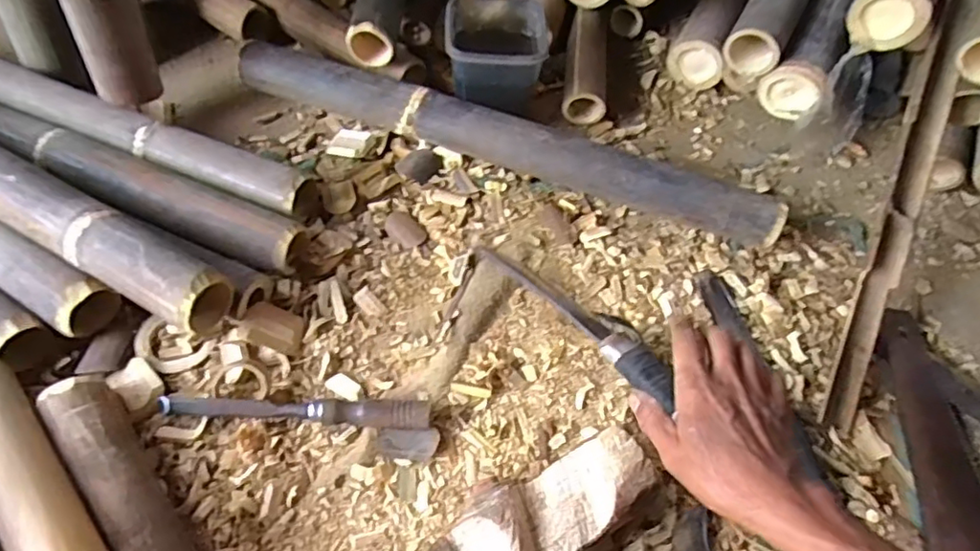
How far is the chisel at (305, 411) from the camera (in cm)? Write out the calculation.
Endpoints: (161, 409), (431, 414)
True span ≈ 24.6 cm
Span in pixels = √((431 - 161)² + (414 - 409)²) = 270 px
Focal length ≈ 610 px
Depth = focal length · true span / span in pixels = 610 · 24.6 / 270 = 55.6 cm
